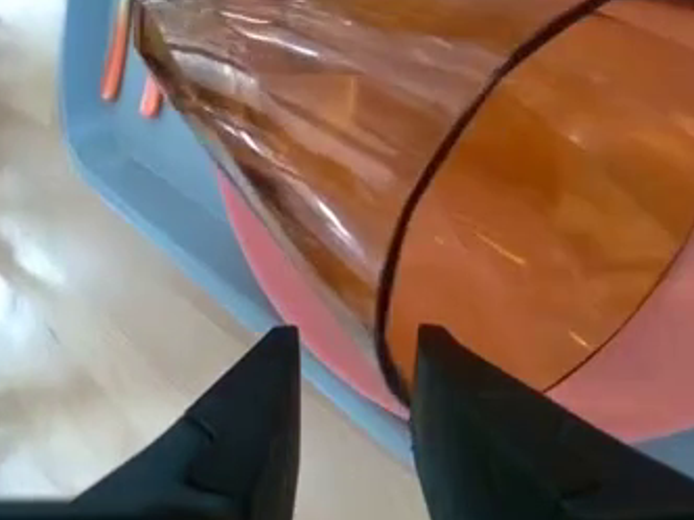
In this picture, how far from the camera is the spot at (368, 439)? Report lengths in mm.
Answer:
Roughly 245 millimetres
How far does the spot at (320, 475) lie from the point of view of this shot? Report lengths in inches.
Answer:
Roughly 10.5 inches
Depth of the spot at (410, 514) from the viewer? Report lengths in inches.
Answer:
Roughly 9.2 inches
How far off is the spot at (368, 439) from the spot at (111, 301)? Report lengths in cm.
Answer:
Roughly 22.1 centimetres
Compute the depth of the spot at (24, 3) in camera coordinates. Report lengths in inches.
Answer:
Roughly 19.3 inches
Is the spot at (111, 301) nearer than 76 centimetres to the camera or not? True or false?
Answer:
True
